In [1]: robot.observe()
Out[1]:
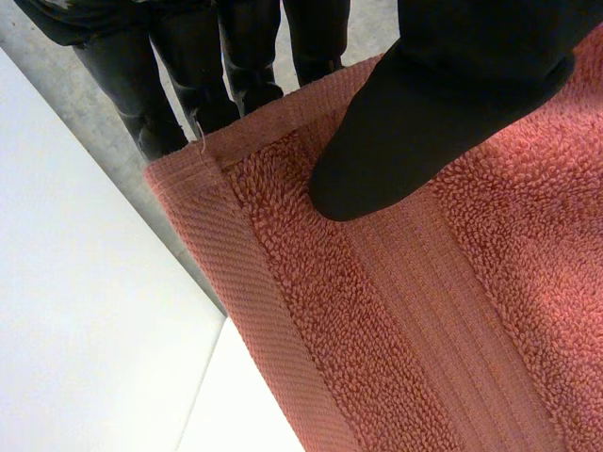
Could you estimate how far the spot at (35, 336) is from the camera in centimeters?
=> 32.0 cm.
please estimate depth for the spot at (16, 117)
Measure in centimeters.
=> 50.0 cm.
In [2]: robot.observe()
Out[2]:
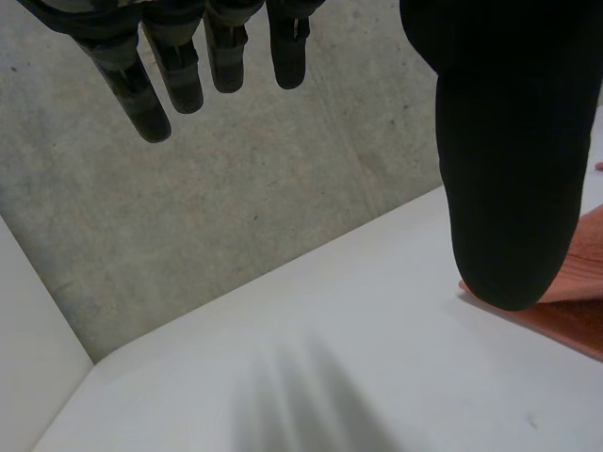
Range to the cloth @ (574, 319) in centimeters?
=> 23.2 cm.
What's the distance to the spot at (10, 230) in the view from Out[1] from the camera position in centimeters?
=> 36.7 cm.
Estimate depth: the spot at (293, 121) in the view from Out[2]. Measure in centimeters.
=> 65.7 cm.
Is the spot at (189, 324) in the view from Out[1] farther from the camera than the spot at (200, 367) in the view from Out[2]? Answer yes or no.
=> Yes.
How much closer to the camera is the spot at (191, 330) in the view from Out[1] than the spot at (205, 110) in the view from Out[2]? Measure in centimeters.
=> 8.4 cm.
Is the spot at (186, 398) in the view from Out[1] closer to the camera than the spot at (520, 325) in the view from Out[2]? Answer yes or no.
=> No.
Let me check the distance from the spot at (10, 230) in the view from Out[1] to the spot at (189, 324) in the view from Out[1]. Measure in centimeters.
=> 26.0 cm.
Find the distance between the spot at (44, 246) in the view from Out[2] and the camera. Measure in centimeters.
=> 60.0 cm.
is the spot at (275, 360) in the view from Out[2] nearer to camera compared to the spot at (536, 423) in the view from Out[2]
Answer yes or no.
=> No.
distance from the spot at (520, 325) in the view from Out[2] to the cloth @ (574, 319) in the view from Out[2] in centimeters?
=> 3.3 cm.
